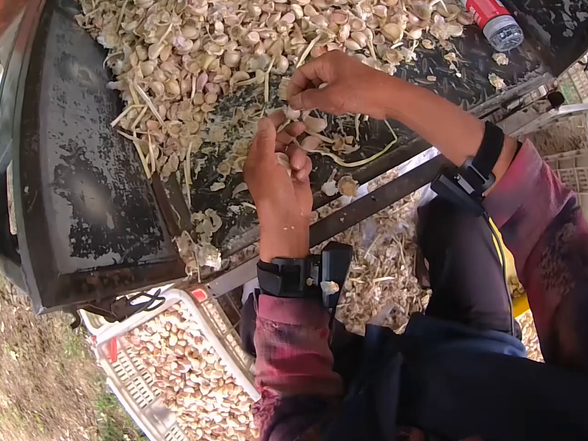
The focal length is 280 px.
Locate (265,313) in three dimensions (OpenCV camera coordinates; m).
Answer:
(-0.031, 0.099, 0.287)

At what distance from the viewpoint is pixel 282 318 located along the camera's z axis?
0.921 feet

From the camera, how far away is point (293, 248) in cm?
28.7

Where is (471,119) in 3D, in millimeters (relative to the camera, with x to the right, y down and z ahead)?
(169, -98, 218)

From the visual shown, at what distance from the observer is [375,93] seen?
0.235m

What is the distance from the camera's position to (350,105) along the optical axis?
0.247 metres

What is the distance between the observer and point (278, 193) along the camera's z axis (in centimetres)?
27.5

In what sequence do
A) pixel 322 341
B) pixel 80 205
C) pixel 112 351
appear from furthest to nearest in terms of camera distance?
pixel 112 351 > pixel 322 341 > pixel 80 205

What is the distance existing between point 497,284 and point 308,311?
0.305 meters

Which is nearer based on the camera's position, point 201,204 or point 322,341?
point 322,341

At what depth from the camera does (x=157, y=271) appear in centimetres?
29.6

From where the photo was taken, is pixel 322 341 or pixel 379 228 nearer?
pixel 322 341

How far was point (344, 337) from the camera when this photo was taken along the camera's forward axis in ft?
1.327

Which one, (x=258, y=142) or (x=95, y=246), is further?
(x=258, y=142)

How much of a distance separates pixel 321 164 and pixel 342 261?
125 millimetres

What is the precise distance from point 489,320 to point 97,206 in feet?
1.841

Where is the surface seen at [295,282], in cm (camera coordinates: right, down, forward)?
(0.1, 6.3, 28.2)

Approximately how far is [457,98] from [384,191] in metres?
0.174

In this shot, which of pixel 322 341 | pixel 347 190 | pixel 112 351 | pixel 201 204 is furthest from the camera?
pixel 112 351

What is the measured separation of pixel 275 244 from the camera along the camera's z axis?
283mm

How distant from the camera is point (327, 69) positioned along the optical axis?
253 mm

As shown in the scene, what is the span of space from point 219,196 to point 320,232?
14.4 cm

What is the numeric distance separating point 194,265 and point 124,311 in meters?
0.147
